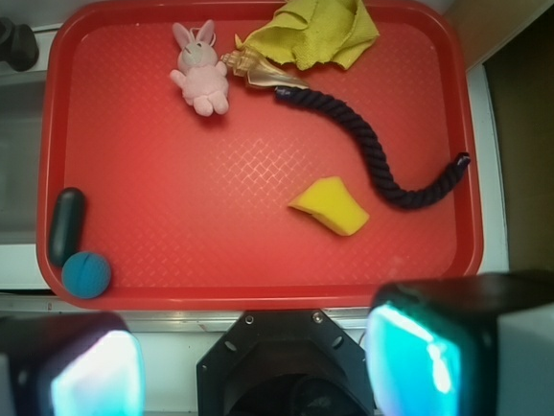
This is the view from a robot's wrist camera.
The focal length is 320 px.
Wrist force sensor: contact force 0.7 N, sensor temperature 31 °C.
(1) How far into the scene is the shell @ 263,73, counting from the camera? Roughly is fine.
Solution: approximately 29 cm
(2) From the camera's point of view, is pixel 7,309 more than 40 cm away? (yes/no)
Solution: no
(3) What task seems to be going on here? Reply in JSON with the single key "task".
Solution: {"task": "Probably picking up or sorting assorted small objects on a tray with a gripper, though no object is being held yet"}
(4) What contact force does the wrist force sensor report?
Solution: The wrist force sensor reports a contact force of 0.7 N.
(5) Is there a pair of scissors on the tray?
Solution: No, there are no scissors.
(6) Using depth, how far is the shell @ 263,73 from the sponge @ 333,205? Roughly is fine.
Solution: approximately 14 cm
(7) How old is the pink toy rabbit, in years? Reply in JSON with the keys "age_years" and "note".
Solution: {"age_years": null, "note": "The photo can't show how old the toy is."}
